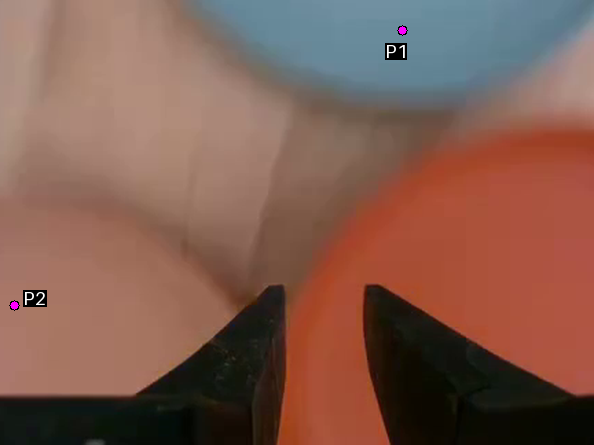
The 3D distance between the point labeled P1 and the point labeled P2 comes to 16.9 centimeters.
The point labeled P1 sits 15.7 centimeters from the camera.
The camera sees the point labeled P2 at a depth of 15.7 centimeters.
